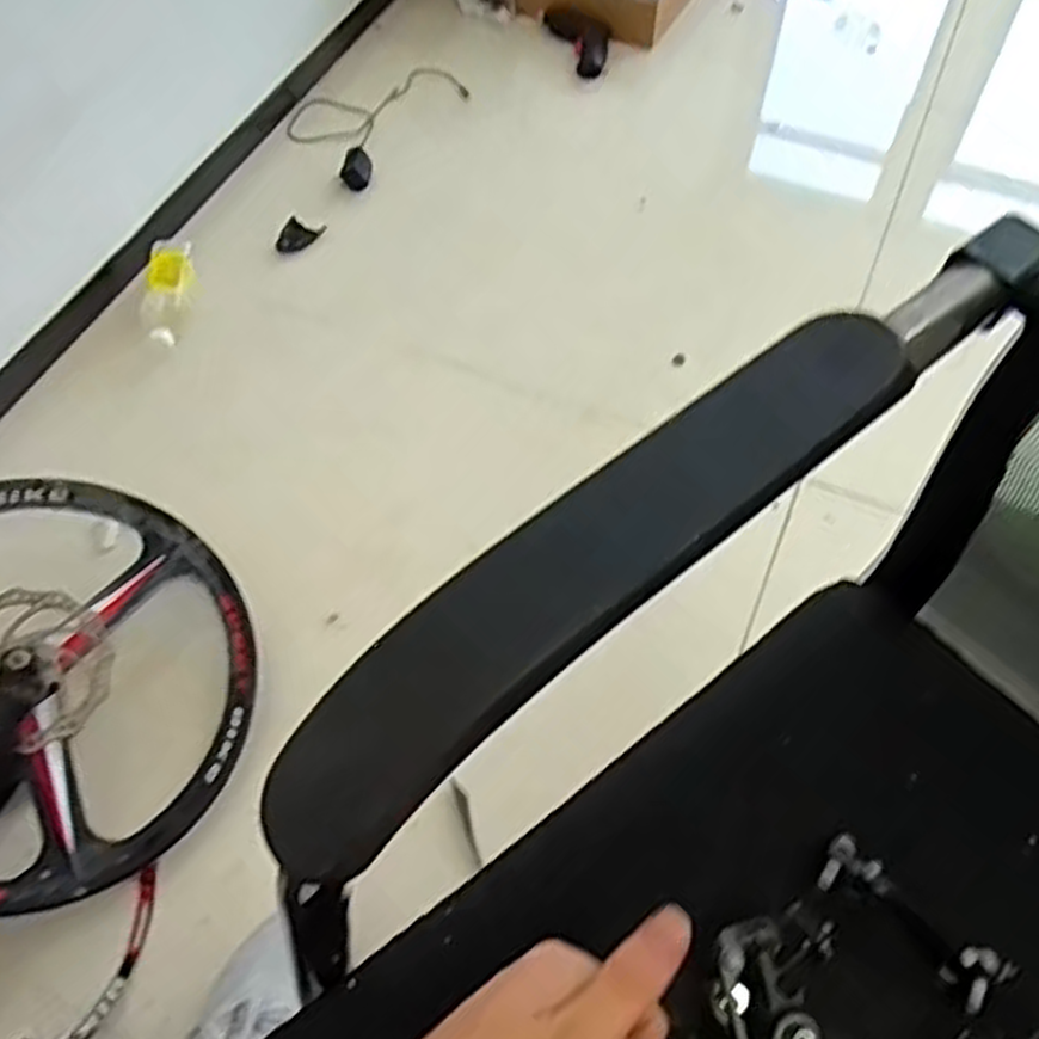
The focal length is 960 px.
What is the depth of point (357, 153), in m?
1.514
